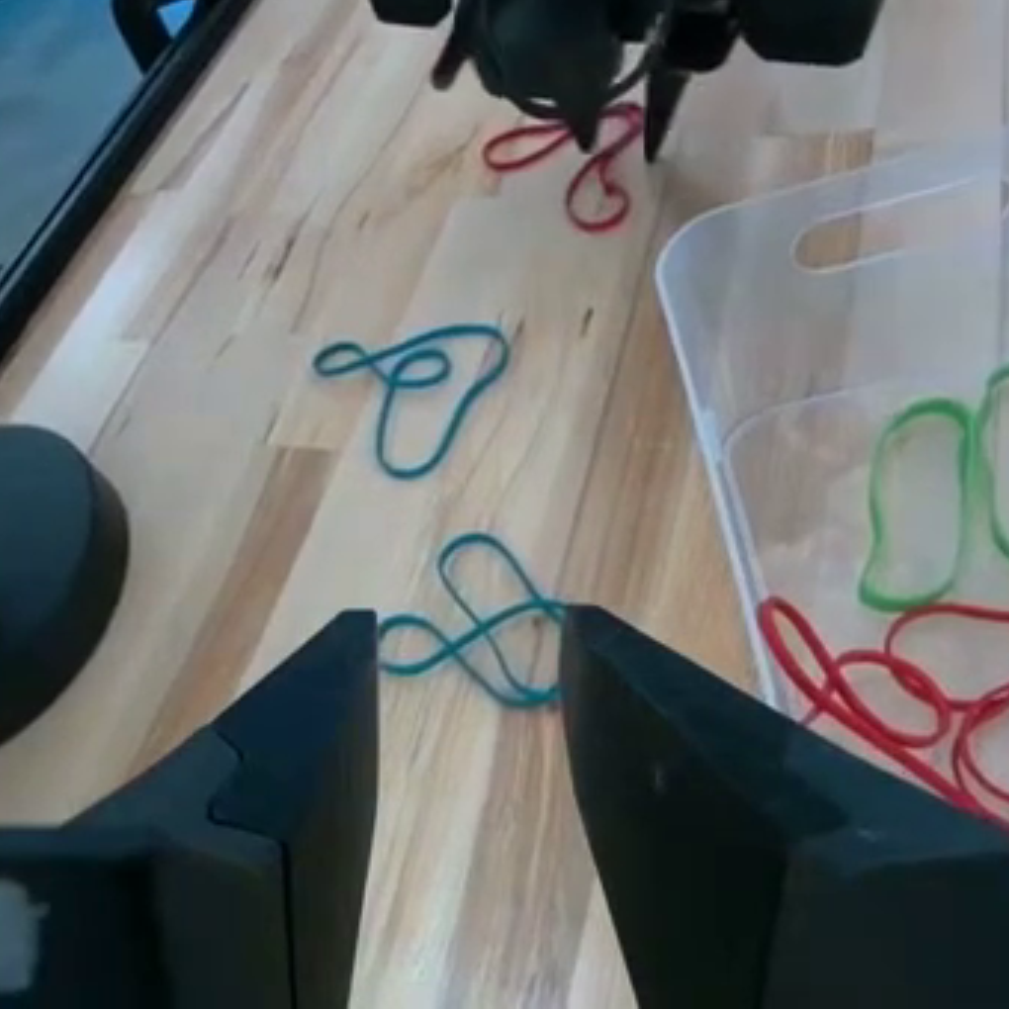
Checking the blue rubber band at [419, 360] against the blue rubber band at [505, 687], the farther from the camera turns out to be the blue rubber band at [419, 360].
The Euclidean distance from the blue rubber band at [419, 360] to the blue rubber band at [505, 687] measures 152 millimeters.
